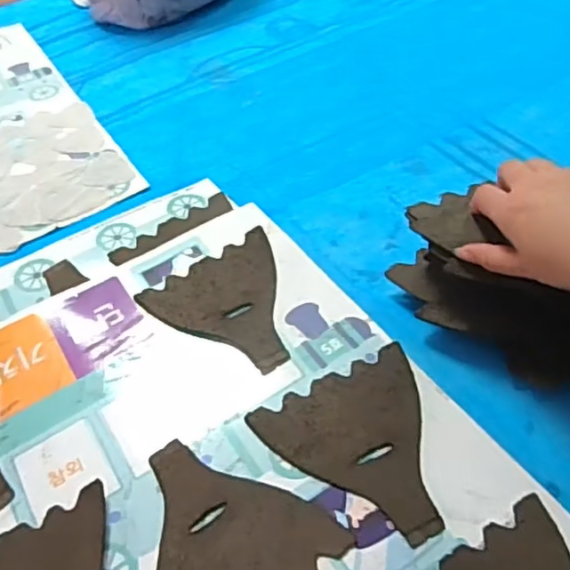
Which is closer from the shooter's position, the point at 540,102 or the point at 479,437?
the point at 479,437

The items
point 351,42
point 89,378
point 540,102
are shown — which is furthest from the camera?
point 351,42

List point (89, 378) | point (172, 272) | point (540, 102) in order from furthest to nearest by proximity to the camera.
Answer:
point (540, 102) → point (172, 272) → point (89, 378)

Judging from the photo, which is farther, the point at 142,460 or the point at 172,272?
the point at 172,272

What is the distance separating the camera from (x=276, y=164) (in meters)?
0.676

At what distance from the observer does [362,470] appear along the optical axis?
1.465 feet

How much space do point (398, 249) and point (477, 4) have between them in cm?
48.4

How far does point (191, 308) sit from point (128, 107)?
1.175ft

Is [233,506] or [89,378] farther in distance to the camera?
[89,378]

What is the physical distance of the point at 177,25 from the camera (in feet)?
2.985

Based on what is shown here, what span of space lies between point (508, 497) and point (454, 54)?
1.848 feet

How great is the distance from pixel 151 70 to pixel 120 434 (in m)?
0.540

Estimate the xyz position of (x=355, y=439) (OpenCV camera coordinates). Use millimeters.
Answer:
(49, 109, 461)

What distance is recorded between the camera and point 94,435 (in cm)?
47.5

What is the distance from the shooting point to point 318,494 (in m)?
0.436

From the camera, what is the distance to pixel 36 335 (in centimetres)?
53.2

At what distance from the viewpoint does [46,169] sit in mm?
694

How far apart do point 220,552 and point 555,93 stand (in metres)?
0.608

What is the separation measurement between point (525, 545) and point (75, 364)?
1.148ft

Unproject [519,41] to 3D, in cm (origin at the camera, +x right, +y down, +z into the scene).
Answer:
(30.0, -31.5, 80.1)

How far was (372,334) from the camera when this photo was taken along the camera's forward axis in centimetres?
51.7

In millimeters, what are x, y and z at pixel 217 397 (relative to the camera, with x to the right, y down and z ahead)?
(-54, 86, 490)

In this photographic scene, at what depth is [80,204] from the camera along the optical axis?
64.8 centimetres
